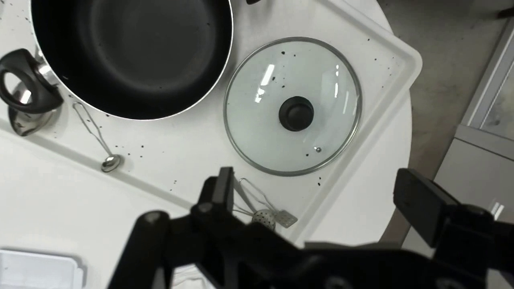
**Does the black knob at <297, 109> have a width larger than 24 millimetres? Answer in JSON.**
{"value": true}

**Please determine how far apart the small spoon at <113, 161> and the black knob at <297, 109> are. (Unit: mm) Answer in JSON.**
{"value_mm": 336}

**For this image, determine the depth of the pot at <136, 52>. (Unit: mm) Answer in JSON.**
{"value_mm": 479}

